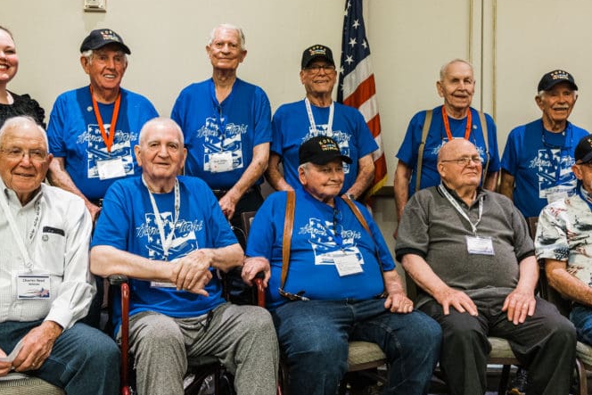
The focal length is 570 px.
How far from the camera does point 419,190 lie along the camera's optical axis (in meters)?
3.01

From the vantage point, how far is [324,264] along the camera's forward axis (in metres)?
2.47

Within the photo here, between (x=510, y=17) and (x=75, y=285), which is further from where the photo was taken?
(x=510, y=17)

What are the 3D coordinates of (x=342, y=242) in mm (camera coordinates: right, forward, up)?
(208, 2549, -198)

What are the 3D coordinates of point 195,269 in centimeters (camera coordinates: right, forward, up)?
(-38, 216, -27)

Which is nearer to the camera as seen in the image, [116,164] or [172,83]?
[116,164]

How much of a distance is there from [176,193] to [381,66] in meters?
2.07

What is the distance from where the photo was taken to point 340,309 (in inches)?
93.8

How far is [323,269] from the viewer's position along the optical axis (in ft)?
8.07

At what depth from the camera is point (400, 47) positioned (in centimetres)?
390

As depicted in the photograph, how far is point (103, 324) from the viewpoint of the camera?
307 cm

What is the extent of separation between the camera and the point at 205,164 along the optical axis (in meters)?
2.94

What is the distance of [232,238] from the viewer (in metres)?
2.42

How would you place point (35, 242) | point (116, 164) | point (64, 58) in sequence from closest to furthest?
point (35, 242)
point (116, 164)
point (64, 58)

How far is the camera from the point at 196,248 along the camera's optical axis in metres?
2.32

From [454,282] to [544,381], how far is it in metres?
0.54

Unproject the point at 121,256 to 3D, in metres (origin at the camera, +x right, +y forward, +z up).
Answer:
(-0.65, 2.14, -0.22)

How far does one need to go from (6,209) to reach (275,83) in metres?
2.06

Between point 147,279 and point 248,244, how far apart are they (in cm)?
51

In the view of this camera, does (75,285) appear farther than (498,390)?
No

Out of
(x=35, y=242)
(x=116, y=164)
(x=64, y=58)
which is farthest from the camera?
(x=64, y=58)

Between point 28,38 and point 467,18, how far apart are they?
9.52ft

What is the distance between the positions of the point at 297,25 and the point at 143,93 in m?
1.09
